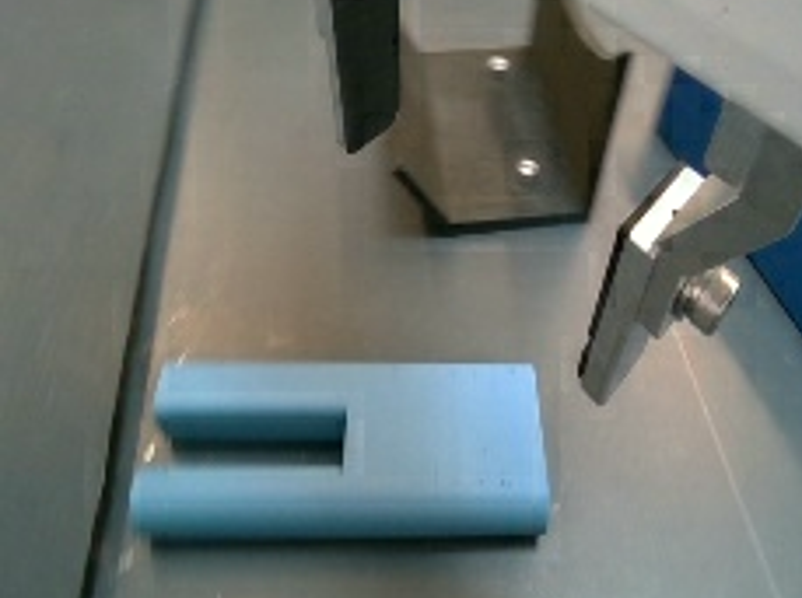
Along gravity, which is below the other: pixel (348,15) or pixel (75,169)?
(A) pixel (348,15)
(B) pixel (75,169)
B
